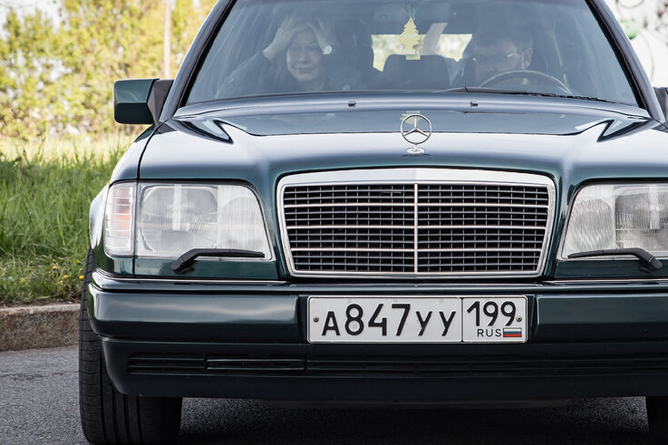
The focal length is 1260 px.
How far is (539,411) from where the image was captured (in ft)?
15.6

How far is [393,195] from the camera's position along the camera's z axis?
3539mm

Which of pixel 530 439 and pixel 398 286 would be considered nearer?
pixel 398 286

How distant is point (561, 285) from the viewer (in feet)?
11.4

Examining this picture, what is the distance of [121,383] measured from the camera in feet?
12.1

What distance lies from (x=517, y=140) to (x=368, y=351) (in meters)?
0.77

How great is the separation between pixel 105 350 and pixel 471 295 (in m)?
1.06

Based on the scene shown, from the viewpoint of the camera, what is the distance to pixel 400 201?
11.6 ft

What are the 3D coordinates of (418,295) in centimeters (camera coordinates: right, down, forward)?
(23, 20, 346)

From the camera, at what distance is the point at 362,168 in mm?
3550

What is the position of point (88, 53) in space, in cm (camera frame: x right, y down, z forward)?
(-397, -275, 2063)

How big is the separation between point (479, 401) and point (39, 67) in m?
18.0

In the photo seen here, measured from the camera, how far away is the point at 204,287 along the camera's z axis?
11.6ft

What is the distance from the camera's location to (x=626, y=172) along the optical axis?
3570mm

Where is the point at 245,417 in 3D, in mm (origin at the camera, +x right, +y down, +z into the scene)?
(-325, 716, 4695)

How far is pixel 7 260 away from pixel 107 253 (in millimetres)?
4003

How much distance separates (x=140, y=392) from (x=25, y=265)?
3811 mm

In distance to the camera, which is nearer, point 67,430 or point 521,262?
point 521,262

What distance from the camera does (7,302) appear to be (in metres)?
6.70

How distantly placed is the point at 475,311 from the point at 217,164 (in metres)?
0.85
